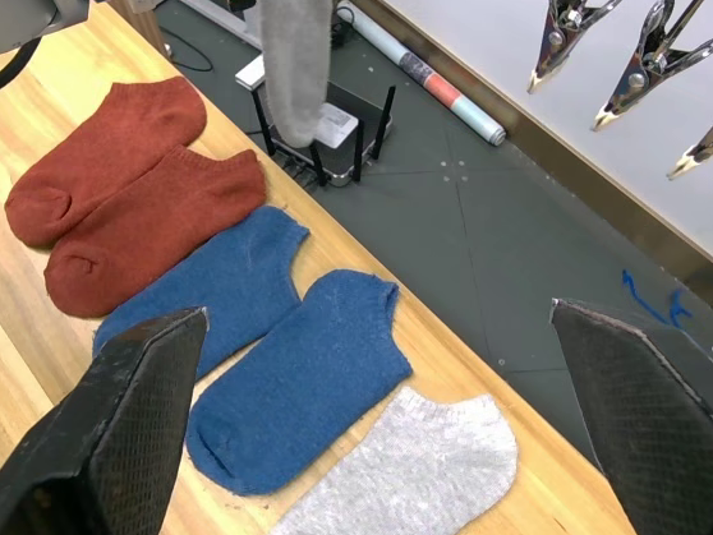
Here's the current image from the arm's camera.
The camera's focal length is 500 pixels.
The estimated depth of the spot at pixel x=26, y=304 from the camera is 37 centimetres.
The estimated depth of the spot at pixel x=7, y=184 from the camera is 42 centimetres.
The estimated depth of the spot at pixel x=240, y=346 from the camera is 36 centimetres.
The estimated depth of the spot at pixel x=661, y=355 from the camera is 7 centimetres.
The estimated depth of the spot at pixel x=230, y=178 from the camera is 41 centimetres.
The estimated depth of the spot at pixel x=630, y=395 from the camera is 8 centimetres.
